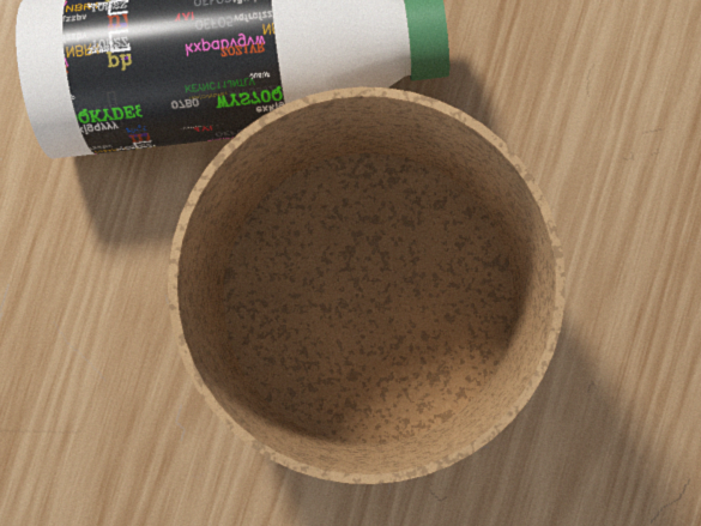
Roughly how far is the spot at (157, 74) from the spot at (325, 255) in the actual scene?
~9.1 cm
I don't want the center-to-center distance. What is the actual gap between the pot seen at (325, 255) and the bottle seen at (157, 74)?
~0.4 cm
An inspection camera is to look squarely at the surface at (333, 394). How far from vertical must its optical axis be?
~0 deg
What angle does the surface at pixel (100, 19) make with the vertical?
~67 deg
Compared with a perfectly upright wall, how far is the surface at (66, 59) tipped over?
~87 deg
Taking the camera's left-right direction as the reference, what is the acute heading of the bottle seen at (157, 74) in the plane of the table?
~7 deg
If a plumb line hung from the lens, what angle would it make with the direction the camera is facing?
~4 deg
